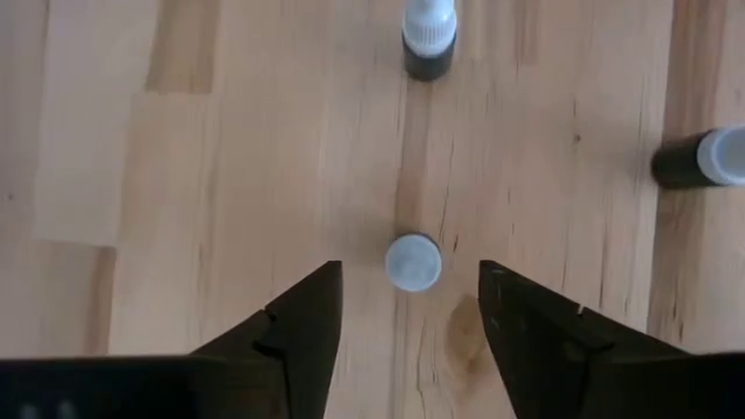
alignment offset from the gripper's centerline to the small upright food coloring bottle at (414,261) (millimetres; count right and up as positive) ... (1, 2)
